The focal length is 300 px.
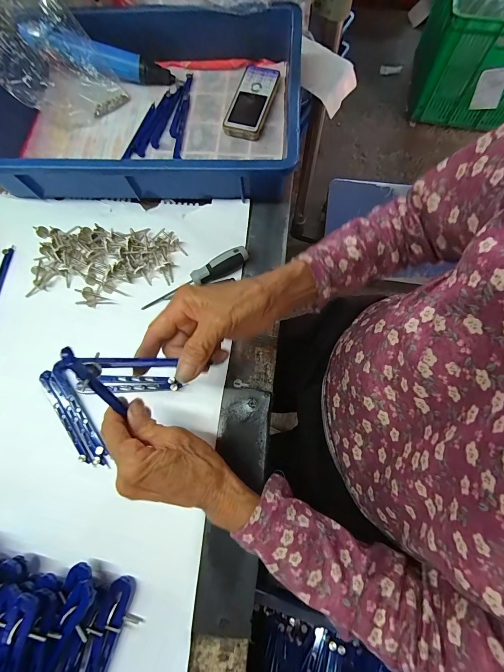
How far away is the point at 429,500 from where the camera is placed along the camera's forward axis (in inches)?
8.73

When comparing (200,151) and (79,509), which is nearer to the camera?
(79,509)

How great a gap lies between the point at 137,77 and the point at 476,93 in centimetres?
148.6

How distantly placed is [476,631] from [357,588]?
0.070 m

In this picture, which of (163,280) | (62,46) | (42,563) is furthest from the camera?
(62,46)

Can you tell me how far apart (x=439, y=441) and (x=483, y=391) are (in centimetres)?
4.7

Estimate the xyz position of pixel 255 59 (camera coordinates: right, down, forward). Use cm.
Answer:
(0.5, -45.1, 49.2)

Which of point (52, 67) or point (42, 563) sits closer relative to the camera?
point (42, 563)

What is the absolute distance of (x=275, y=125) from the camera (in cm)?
46.6

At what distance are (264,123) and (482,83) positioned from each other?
1.386 metres

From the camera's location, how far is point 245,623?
26.5 centimetres

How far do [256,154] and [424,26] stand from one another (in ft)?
6.897

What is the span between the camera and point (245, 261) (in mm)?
388

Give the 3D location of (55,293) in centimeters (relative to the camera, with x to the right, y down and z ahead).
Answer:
(-26.0, -5.6, 39.8)

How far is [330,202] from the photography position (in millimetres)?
1188

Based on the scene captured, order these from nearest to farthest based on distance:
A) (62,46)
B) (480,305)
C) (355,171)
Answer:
(480,305), (62,46), (355,171)

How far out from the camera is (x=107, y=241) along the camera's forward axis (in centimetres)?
40.3

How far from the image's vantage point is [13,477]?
332mm

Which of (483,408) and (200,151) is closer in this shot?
(483,408)

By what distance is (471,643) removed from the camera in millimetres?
187

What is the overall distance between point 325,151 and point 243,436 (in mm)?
1620

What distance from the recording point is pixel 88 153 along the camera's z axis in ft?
1.573

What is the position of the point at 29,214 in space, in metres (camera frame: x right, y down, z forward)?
(-0.327, -0.178, 0.442)
